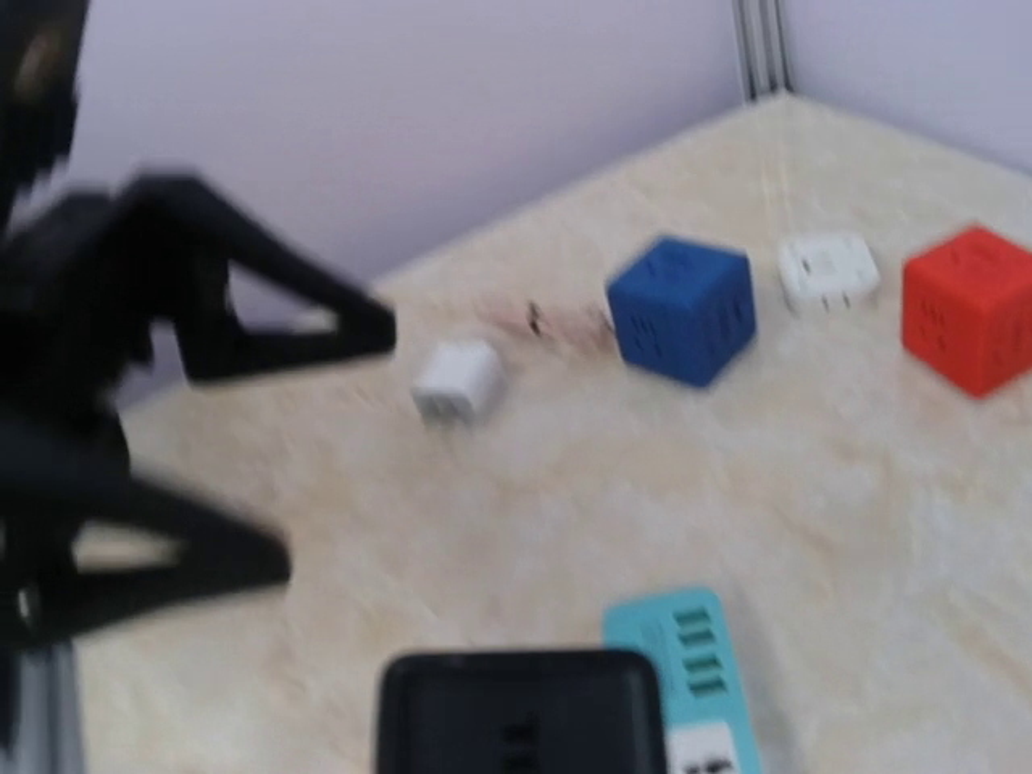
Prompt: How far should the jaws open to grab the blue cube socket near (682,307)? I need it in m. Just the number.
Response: 0.091

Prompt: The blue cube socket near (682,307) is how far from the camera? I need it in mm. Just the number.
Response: 419

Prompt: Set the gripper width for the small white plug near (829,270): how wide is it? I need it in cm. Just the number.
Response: 5.9

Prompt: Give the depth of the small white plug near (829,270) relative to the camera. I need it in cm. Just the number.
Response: 47.9

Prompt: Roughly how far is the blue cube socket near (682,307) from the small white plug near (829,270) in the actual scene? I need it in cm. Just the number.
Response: 12.5

